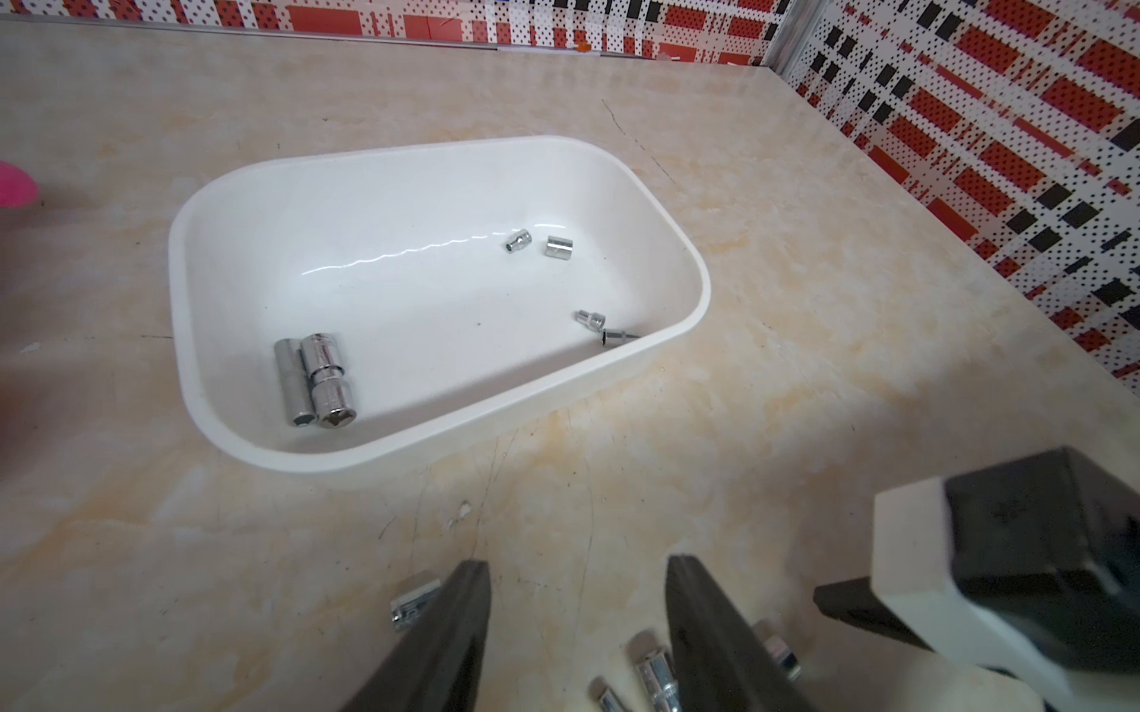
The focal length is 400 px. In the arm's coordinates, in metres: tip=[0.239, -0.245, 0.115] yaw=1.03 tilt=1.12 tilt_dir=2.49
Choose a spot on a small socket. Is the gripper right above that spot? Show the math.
Small socket: pixel (560, 248)
Spot straight below the gripper: (522, 618)
Error right in the image ≈ 0.010 m
Error up in the image ≈ 0.221 m
Image right, in the arm's axes = (cos(yaw), sin(yaw)) = (cos(1.03), sin(1.03)) = (0.515, 0.857)
Image up, in the arm's axes = (-sin(yaw), cos(yaw)) = (-0.857, 0.515)
Move = error right × image right + error up × image up = 0.010 × (0.515, 0.857) + 0.221 × (-0.857, 0.515) = (-0.184, 0.122) m
Target = tip + move = (0.239, -0.245) + (-0.184, 0.122) = (0.055, -0.123) m
Distance to move = √((-0.184)² + 0.122²) = 0.221 m
Lined up (within 0.02 m)? 0.221 ≥ 0.02, so no
